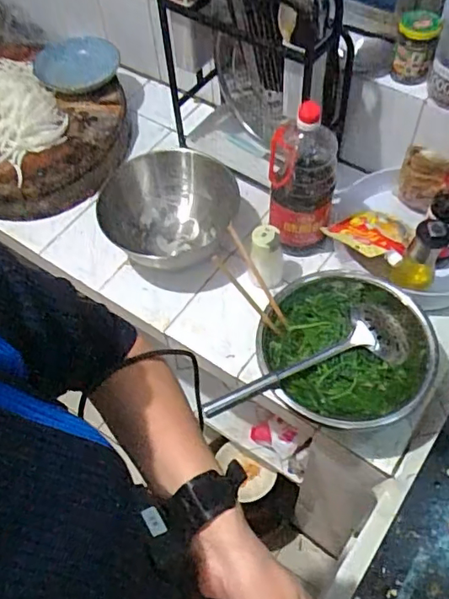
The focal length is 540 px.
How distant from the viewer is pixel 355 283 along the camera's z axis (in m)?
0.782

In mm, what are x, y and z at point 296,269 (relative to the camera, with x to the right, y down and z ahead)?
(125, -52, 930)

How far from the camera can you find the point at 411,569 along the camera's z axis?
1.889 feet

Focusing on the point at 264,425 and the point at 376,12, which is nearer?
the point at 376,12

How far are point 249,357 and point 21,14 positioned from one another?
856 mm

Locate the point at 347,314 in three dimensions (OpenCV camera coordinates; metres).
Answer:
(0.170, 0.021, 0.741)

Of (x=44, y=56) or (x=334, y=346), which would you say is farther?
(x=44, y=56)

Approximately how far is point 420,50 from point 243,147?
0.341 m

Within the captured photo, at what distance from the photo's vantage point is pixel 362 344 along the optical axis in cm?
71.4

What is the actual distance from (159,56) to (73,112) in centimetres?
21.5

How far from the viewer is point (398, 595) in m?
0.562

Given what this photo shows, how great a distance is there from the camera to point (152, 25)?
101.9 cm

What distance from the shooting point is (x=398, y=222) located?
2.942 feet

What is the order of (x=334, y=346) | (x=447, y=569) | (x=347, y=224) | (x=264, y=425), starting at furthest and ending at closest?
(x=264, y=425)
(x=347, y=224)
(x=334, y=346)
(x=447, y=569)

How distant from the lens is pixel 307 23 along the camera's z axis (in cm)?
74.3

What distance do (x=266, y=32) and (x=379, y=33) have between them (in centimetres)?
26.6

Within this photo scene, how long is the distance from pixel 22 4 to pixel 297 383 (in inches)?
37.27

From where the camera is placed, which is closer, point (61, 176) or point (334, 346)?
point (334, 346)

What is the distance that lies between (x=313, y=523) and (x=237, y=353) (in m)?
0.547

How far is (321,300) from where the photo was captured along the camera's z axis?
2.522 feet

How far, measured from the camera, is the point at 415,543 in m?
0.590

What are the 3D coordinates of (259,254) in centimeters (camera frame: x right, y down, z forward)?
(5.3, -6.8, 82.7)

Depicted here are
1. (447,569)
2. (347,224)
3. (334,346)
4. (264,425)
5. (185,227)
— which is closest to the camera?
(447,569)
